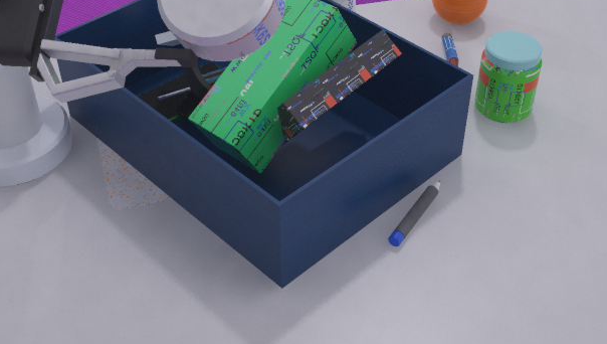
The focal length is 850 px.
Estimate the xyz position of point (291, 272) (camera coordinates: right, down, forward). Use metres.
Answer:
(-0.012, 0.103, 0.883)

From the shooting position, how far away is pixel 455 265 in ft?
2.975

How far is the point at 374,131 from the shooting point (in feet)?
3.502

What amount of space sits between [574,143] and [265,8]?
0.612m

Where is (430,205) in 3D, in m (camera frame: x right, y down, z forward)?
(0.146, 0.039, 0.973)

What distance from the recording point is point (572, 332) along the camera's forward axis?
33.09 inches

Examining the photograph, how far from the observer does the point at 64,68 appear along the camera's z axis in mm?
1036

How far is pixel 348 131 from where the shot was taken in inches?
42.04

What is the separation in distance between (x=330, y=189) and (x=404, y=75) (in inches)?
9.74

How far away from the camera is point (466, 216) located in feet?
3.148

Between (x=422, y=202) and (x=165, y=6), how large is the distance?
1.526 ft

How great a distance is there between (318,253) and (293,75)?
193 millimetres

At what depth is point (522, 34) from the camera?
1058 millimetres

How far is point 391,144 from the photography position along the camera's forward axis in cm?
90.0

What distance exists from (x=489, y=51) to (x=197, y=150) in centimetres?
39.2

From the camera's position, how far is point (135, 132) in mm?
971

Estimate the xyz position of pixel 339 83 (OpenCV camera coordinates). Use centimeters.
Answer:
(3.9, -9.7, 93.1)
